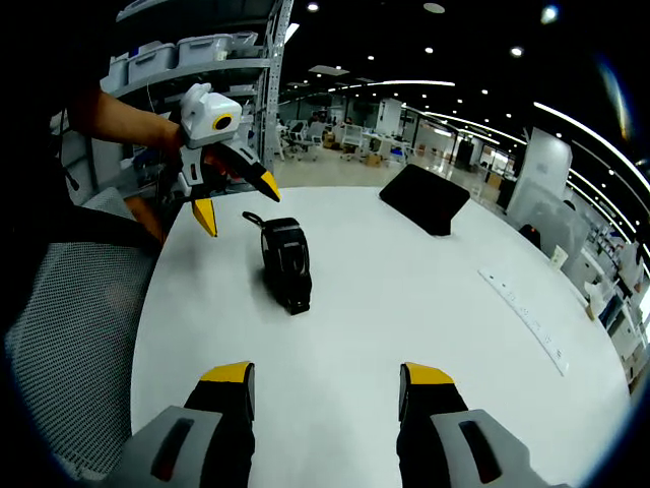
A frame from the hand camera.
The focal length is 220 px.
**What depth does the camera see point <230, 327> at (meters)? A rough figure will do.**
Around 0.21 m.

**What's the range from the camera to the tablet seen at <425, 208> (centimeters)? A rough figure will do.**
Around 48 cm.

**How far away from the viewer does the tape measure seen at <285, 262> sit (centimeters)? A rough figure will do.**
Around 23 cm.

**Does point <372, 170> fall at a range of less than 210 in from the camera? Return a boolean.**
True

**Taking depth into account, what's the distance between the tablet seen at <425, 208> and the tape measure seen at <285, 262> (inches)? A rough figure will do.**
Around 16 in.

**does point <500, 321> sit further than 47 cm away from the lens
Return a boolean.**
False

